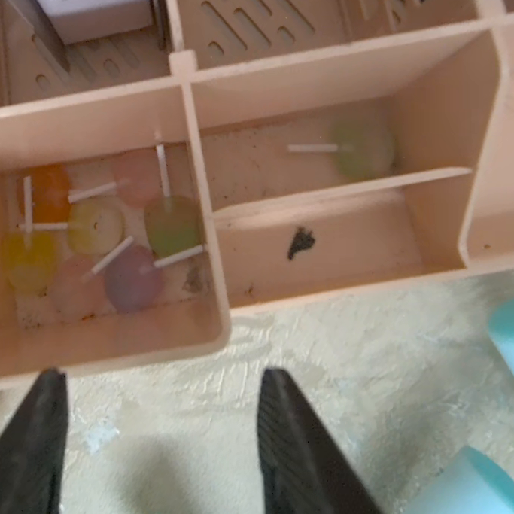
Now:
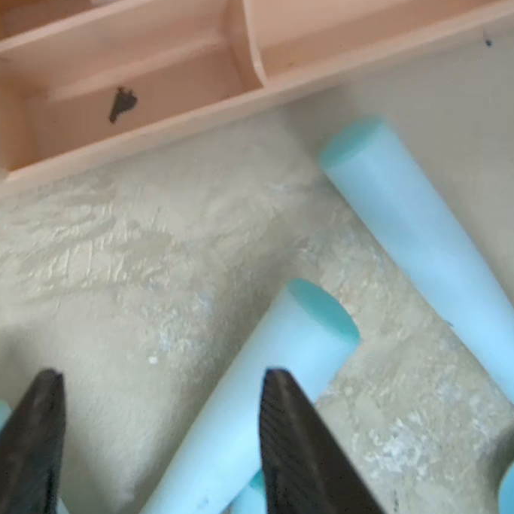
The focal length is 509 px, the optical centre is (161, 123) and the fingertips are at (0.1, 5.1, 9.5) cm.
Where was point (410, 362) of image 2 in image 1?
out of view
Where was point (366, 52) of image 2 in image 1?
out of view
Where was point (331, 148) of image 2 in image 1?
[504, 321]
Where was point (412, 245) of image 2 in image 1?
out of view
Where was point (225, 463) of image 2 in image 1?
out of view
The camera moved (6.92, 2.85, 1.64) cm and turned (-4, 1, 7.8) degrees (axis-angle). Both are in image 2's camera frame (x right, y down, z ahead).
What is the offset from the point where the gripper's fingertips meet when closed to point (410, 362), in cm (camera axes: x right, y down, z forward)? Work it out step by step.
In image 1: out of view, so can't triangulate
Estimated depth: about 18.4 cm
Right of the camera: about 9.1 cm
Down from the camera: about 8.1 cm
From the fingertips = (right, down, depth) - fingertips = (9.1, 8.1, 18.4) - (0.1, 5.1, 9.5) = (9.0, 3.0, 8.9) cm
If I closed now, would that point be between the fingertips? no
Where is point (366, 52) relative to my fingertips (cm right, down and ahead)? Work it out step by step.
In image 1: out of view, so can't triangulate
Estimated depth: about 15.2 cm
Right of the camera = (x - centre x) * depth / focal length = (366 - 161) * 15.2 / 509 = 6.1 cm
Down from the camera = (y - centre y) * depth / focal length = (52 - 123) * 15.2 / 509 = -2.1 cm
From the fingertips = (right, down, depth) - fingertips = (6.1, -2.1, 15.2) - (0.1, 5.1, 9.5) = (6.0, -7.2, 5.7) cm
If I closed now, would that point be between the fingertips? no
